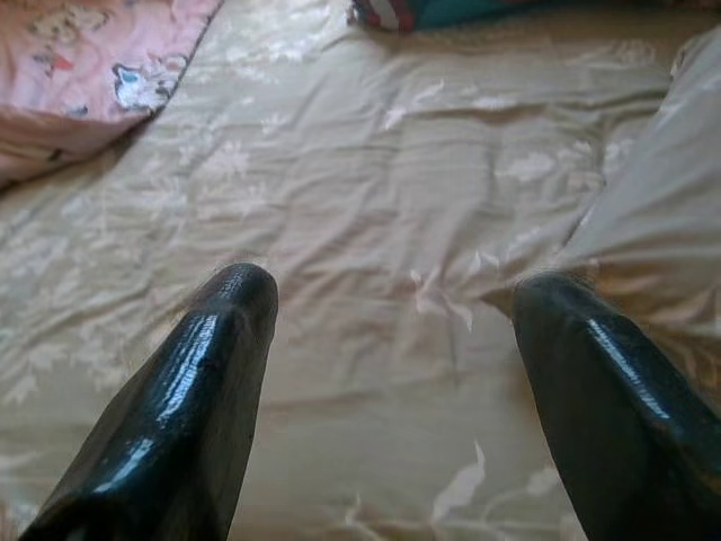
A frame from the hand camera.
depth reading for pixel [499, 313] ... 43.7 cm
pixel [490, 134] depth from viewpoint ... 62.2 cm
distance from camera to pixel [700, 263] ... 32.6 cm
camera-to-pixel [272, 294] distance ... 10.2 cm
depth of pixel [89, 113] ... 71.6 cm
